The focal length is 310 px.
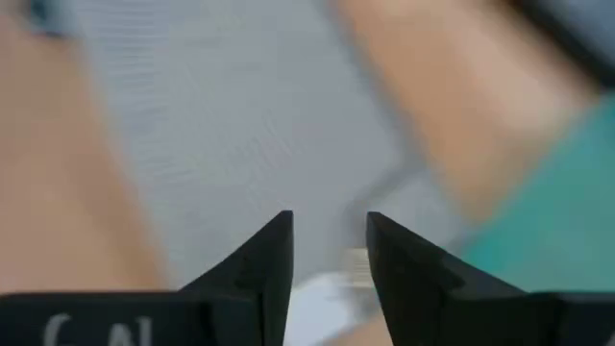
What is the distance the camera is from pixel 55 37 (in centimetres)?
25.1

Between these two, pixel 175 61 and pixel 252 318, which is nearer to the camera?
pixel 252 318

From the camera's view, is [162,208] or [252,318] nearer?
[252,318]

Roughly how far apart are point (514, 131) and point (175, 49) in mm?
294

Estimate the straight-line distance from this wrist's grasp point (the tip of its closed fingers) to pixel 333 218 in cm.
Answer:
12.3

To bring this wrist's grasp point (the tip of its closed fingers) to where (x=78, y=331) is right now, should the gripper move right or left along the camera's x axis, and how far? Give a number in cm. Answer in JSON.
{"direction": "left", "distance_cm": 3.7}

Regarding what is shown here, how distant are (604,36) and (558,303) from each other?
1.255 ft

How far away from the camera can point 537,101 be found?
0.272 meters

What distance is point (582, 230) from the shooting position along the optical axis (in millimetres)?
239

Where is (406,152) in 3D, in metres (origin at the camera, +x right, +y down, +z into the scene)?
(0.081, -0.016, 0.250)

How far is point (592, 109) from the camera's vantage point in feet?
0.893

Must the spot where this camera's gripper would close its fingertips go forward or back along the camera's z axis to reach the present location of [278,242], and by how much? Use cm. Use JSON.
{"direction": "back", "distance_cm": 3.4}

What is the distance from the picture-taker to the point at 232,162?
0.236 metres

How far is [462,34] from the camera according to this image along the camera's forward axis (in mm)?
287

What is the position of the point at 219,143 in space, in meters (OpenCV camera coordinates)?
(-0.067, -0.022, 0.239)

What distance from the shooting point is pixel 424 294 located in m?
0.066

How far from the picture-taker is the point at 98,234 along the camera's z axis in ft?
0.693

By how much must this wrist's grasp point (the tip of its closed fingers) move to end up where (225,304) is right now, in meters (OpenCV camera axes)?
(-0.020, -0.002, -0.071)

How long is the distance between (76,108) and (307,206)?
0.629ft

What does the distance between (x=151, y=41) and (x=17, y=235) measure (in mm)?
173

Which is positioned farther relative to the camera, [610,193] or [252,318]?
[610,193]

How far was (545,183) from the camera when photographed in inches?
9.79

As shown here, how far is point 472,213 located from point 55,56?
1.159ft

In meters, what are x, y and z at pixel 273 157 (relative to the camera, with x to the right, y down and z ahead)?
(-0.025, -0.012, 0.240)

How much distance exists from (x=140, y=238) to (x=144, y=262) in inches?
0.66
